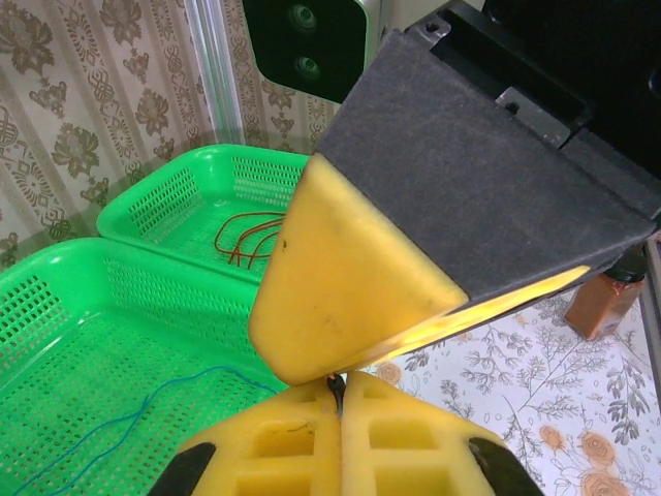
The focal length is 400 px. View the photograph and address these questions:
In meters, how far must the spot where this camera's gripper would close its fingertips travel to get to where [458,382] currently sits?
0.371

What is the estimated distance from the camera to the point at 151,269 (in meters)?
0.447

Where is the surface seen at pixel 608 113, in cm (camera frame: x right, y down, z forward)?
(5.2, -2.5, 7.5)

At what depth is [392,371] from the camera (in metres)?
0.437

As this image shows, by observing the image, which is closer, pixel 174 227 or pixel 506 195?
pixel 506 195

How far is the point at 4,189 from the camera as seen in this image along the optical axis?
46.3 cm

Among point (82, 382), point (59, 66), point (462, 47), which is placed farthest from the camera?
point (59, 66)

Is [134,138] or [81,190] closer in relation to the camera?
[81,190]

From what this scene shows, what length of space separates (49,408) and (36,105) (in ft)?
1.135

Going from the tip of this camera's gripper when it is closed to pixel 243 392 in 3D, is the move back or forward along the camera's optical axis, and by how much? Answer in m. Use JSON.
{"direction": "forward", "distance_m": 0.324}

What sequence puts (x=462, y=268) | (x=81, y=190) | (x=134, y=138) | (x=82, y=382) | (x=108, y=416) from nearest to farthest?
1. (x=462, y=268)
2. (x=108, y=416)
3. (x=82, y=382)
4. (x=81, y=190)
5. (x=134, y=138)

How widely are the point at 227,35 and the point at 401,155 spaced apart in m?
0.726

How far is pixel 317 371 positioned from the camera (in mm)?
72

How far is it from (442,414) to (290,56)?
0.115m

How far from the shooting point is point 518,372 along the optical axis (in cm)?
43.1

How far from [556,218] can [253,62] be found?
2.369 feet

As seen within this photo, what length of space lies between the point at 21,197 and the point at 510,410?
0.604 metres

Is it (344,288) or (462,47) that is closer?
(344,288)

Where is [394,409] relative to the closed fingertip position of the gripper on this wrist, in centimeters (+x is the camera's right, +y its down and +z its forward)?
(0.9, -0.5, -2.1)

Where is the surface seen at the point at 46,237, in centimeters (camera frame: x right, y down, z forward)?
(-37.6, -1.5, 52.1)

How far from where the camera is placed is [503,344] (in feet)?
1.509

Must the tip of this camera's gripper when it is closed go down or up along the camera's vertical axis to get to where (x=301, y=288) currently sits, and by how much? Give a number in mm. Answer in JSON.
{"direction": "up", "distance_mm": 27}

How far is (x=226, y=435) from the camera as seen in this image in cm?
6.7

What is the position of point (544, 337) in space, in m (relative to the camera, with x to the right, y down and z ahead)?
(0.245, 0.103, 0.464)

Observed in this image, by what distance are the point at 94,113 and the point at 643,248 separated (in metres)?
0.801

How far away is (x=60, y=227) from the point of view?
53.4 cm

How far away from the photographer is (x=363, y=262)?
6.3 centimetres
